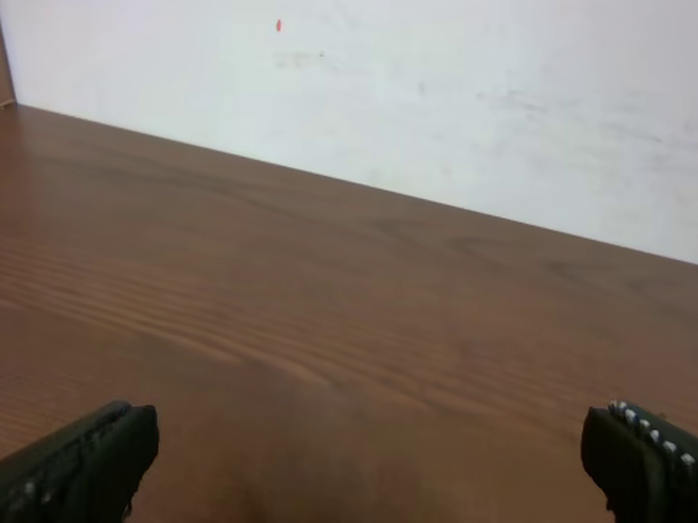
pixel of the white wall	(489, 100)
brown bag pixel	Not visible
